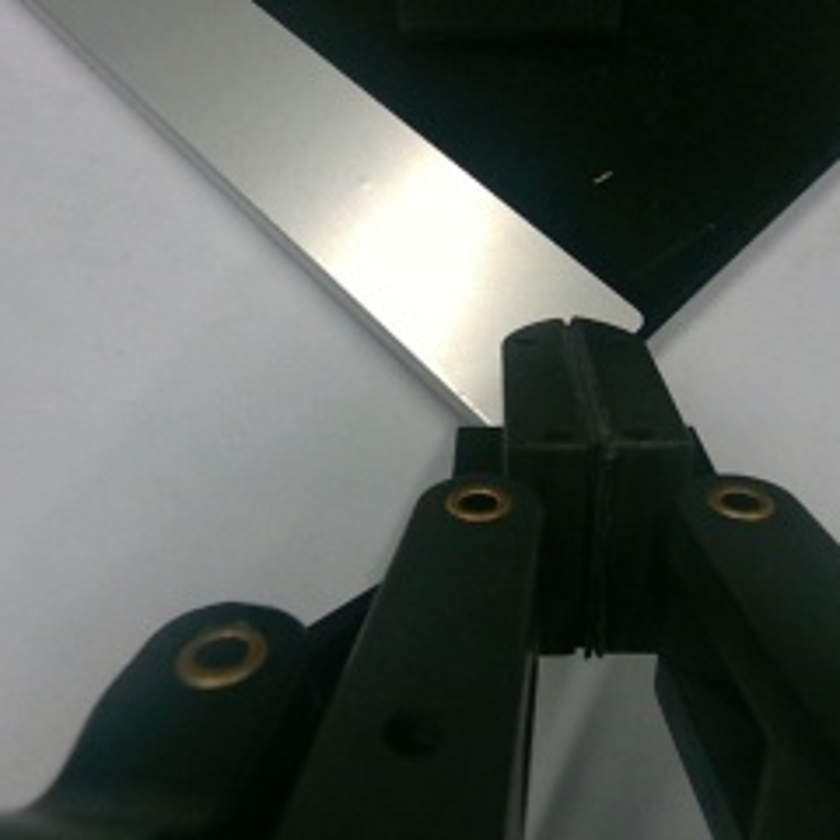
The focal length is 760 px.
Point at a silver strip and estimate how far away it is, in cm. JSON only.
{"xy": [446, 271], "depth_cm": 11.7}
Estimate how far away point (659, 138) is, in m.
0.126
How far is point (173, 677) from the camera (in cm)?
5.8
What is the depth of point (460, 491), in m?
0.077
